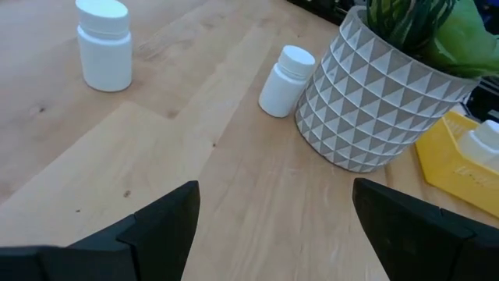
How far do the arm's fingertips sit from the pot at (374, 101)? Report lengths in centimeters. 15.2 cm.
